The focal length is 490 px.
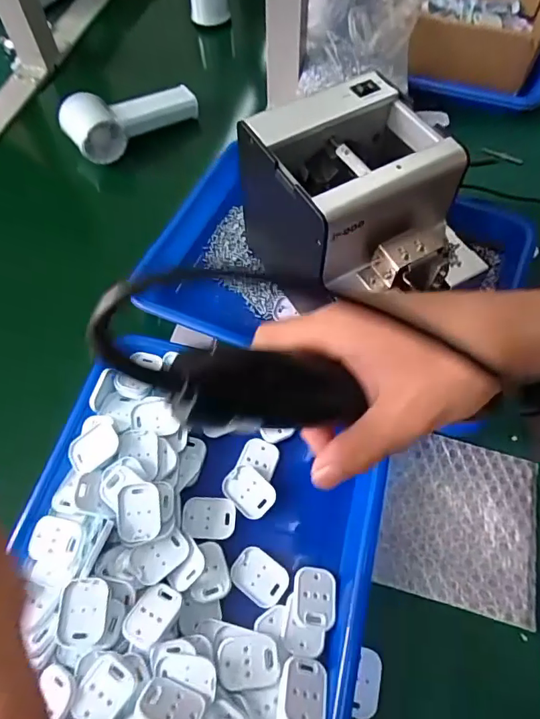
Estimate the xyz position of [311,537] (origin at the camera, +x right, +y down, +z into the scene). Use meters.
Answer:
(0.031, 0.133, 0.363)

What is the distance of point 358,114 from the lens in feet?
1.224

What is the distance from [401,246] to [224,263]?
0.621 feet

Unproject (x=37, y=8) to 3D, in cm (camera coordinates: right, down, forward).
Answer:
(-28.0, -42.4, 58.6)

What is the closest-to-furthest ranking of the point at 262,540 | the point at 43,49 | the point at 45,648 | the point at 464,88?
the point at 45,648 < the point at 262,540 < the point at 464,88 < the point at 43,49

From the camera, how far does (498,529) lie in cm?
36.9

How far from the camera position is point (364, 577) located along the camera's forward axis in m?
0.352

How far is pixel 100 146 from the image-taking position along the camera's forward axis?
1.763 feet

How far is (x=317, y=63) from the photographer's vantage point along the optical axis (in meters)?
0.545

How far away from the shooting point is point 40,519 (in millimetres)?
344

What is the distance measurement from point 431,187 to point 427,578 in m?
0.285

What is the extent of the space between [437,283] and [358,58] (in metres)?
0.350

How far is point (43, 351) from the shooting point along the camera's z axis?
737 millimetres

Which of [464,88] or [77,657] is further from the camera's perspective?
[464,88]

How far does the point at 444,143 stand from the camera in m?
0.350

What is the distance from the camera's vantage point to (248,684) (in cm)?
30.8

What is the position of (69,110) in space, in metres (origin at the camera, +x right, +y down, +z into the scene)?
(-0.211, -0.263, 0.512)

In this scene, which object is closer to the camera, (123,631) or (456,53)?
(123,631)

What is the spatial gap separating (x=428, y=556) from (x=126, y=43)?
85.0 centimetres

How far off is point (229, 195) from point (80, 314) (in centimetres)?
33.1

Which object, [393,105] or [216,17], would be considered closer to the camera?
[393,105]

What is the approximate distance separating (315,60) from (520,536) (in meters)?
0.524

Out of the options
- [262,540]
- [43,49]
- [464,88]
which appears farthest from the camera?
[43,49]
